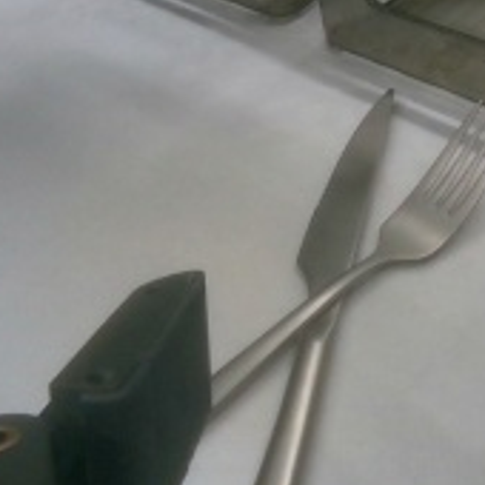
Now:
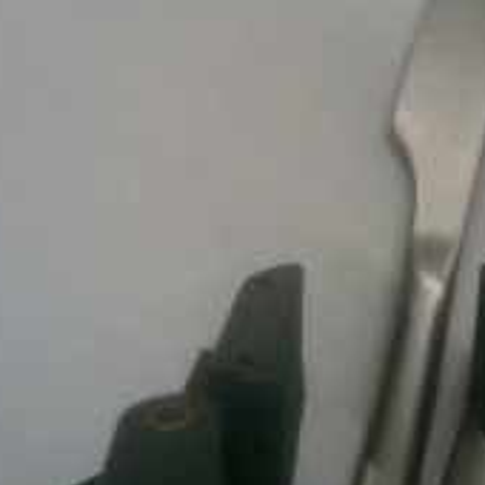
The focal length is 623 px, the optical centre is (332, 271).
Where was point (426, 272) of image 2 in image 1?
[312, 340]
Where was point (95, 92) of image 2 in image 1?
[113, 257]
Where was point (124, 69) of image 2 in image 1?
[132, 244]
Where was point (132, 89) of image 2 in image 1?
[136, 254]
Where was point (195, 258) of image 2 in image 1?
hidden
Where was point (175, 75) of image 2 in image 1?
[163, 244]
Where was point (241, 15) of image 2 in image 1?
[206, 208]
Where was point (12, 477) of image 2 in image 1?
out of view
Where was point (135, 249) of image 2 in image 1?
hidden
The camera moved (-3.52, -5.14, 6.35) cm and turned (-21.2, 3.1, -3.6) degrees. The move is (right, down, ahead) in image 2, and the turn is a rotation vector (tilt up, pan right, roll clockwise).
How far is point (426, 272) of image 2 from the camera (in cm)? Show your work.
In image 1: (312, 340)
Lens distortion: small
Without the rotation = (312, 340) rotated by (21.2, -3.1, 3.6) degrees = (280, 103)
Shift in y = 103 - 272 = -169 px
Pixels from centre = 103 - 271 = -168 px
Depth = (focal length × move down - pixels from centre × move ahead) / shift = (623 × (-5.14) - (-168) × 6.35) / (-169) = (-3202.22 - (-1066.8)) / (-169) = -2135.42 / (-169) = 12.6 cm
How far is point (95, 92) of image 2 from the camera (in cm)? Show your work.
In image 1: (113, 257)
Lens distortion: small
Without the rotation = (113, 257) rotated by (21.2, -3.1, 3.6) degrees = (62, -7)
Shift in y = -7 - 92 = -99 px
Pixels from centre = -7 - 271 = -278 px
Depth = (focal length × move down - pixels from centre × move ahead) / shift = (623 × (-5.14) - (-278) × 6.35) / (-99) = (-3202.22 - (-1765.3)) / (-99) = -1436.92 / (-99) = 14.5 cm
